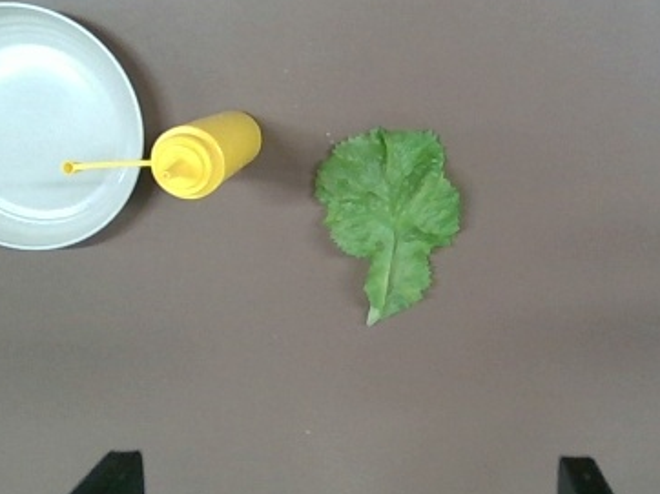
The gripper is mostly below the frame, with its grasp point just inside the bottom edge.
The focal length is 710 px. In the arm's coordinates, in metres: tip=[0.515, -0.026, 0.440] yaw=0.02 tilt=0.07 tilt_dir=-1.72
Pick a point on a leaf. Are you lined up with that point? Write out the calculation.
Leaf: at (389, 199)
Where the gripper would land: (391, 192)
Offset right in the picture ≈ -0.002 m
Offset up in the picture ≈ -0.006 m
Picture right, in the arm's axes = (cos(yaw), sin(yaw)) = (cos(0.02), sin(0.02)) = (1.000, 0.020)
Picture up, in the arm's axes = (-sin(yaw), cos(yaw)) = (-0.020, 1.000)
Move = offset right × picture right + offset up × picture up = -0.002 × (1.000, 0.020) + (-0.006) × (-0.020, 1.000) = (-0.002, -0.006) m
New position = tip + move = (0.515, -0.026) + (-0.002, -0.006) = (0.513, -0.032) m
Distance to move = √((-0.002)² + (-0.006)²) = 0.006 m
Lined up (within 0.02 m)? 0.006 < 0.02, so yes
